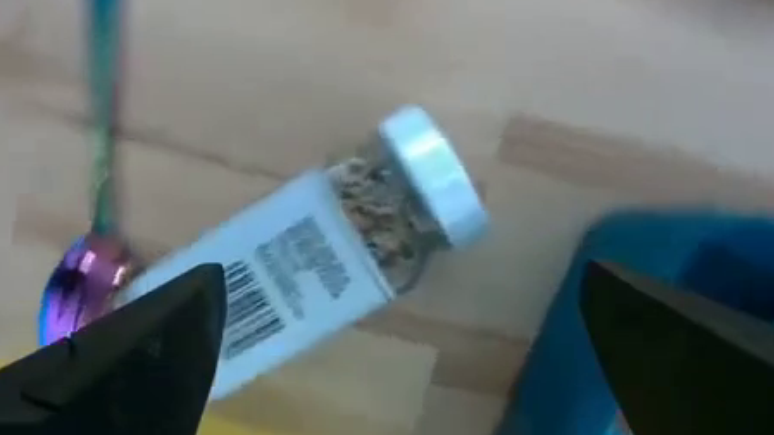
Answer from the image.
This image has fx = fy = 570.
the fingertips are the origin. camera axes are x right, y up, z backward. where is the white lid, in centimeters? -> [0.5, 3.1, -3.9]
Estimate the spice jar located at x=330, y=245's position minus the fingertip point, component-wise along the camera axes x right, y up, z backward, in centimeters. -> [-2.0, 0.6, -4.2]
